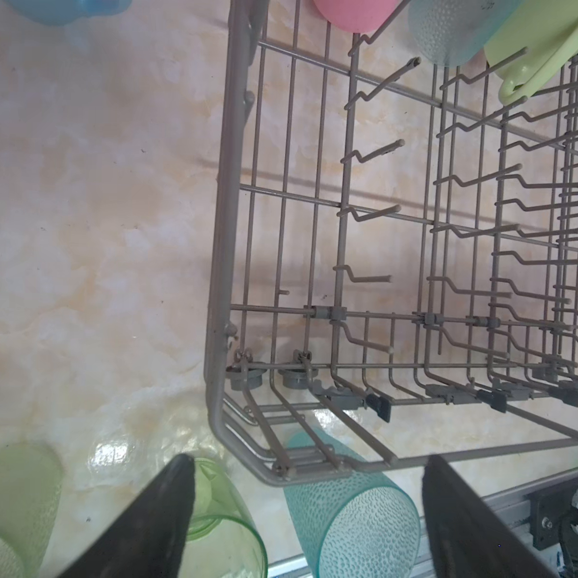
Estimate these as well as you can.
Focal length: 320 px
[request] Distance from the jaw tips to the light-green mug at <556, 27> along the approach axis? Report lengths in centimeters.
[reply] about 26.7cm
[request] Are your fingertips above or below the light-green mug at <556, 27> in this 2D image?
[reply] below
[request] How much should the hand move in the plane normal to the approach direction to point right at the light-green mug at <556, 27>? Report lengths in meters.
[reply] 0.214m right, 0.150m up
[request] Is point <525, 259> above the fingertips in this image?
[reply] yes
